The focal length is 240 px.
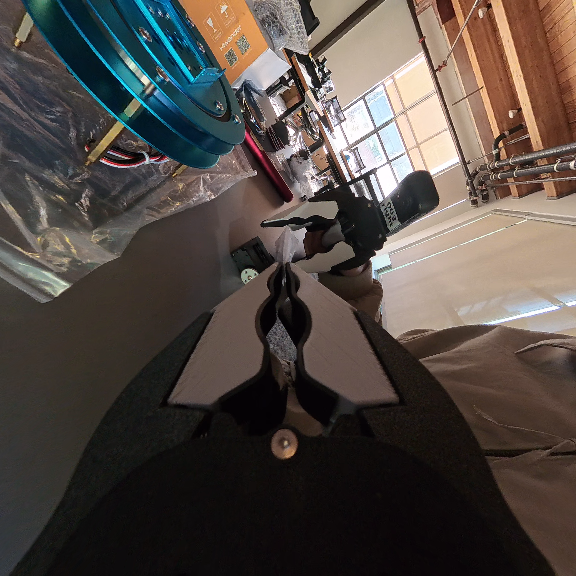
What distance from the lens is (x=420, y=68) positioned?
488.8 cm

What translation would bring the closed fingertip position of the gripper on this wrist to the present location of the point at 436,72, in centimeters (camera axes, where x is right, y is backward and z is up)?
(286.5, -452.4, 415.7)

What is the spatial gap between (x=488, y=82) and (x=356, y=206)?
583.4cm

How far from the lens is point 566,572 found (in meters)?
0.146

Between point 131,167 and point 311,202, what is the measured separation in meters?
0.182

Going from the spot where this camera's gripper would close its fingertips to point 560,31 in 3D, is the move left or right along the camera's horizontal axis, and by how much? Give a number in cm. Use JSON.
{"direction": "right", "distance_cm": 326.1}

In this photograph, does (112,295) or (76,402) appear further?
(112,295)

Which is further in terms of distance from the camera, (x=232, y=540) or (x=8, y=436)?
(x=8, y=436)

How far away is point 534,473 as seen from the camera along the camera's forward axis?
0.187 metres

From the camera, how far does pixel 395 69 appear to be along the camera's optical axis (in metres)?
4.954

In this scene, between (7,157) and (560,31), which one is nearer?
(7,157)

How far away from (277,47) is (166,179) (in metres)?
0.533

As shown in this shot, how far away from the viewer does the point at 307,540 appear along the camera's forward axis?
0.040 meters

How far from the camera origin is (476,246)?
363.6cm

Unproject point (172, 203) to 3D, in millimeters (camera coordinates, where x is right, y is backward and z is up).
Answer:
(-89, -186, 65)

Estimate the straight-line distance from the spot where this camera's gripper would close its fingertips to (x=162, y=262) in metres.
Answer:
0.091

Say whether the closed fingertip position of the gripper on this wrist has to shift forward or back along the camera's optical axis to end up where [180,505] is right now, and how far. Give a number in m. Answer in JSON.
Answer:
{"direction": "back", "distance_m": 0.110}

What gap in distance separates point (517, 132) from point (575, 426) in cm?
591.3

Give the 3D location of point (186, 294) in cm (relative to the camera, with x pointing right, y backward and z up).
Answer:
(-7.5, -17.9, -0.5)

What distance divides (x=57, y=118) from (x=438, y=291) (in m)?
3.579

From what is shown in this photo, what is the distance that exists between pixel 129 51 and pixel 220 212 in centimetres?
15.1

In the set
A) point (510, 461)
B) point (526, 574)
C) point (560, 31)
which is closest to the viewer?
point (526, 574)

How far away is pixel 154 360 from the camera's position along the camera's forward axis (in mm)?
75

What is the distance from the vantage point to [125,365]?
12.8cm

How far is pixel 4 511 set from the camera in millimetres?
81

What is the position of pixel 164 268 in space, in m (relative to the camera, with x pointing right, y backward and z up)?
(-0.087, -0.170, 0.014)

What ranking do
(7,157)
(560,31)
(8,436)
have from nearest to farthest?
(8,436)
(7,157)
(560,31)
